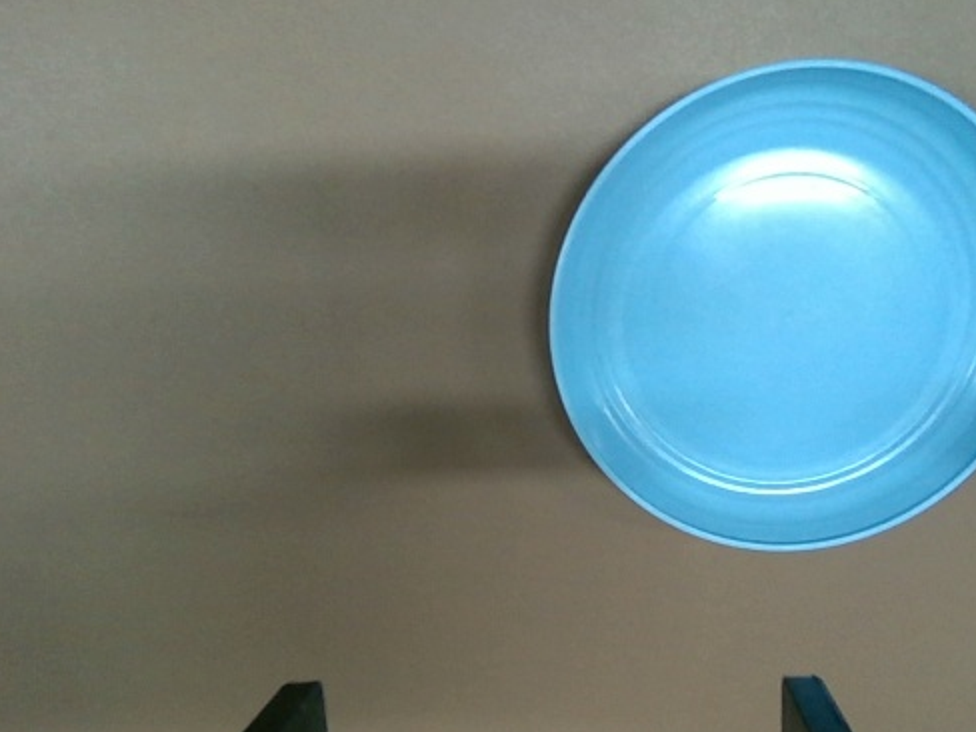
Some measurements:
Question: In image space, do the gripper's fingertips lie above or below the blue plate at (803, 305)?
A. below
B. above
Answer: A.

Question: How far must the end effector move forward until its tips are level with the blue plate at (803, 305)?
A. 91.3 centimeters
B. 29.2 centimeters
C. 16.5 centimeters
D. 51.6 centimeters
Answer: C.

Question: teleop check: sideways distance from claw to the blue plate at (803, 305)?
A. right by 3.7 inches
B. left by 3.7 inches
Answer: A.

